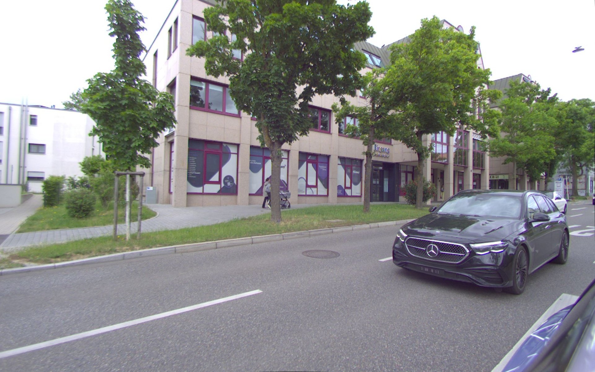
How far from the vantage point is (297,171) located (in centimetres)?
2084

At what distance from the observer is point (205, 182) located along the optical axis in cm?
1753

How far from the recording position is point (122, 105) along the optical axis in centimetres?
764

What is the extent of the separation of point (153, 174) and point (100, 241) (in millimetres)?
14242

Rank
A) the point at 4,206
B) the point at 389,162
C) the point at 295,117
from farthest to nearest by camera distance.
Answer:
the point at 389,162, the point at 4,206, the point at 295,117

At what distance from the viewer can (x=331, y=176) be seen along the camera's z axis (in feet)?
75.3

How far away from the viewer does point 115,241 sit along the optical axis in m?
7.28

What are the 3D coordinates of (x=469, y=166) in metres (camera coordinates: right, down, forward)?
(16.77, -1.48, 29.32)

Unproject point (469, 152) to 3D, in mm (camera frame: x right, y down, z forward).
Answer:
(16766, -2772, 29244)

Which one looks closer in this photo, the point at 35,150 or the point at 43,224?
the point at 43,224

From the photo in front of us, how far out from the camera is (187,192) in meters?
16.9

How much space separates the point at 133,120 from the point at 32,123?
34528 mm

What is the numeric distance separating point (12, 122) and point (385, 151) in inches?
1463

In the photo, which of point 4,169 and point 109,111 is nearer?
point 109,111

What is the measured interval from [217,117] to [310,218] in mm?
9358

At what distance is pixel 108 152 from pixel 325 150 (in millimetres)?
16706

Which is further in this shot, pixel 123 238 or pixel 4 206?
pixel 4 206

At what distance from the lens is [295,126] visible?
11.4 meters

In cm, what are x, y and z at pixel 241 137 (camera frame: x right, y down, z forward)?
(-315, -263, 1851)

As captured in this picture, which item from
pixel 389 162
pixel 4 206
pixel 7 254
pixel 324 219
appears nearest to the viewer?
pixel 7 254

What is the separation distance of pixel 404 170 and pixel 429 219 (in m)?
24.7

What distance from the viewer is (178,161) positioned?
1623 cm

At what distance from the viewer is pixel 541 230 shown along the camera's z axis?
525 cm
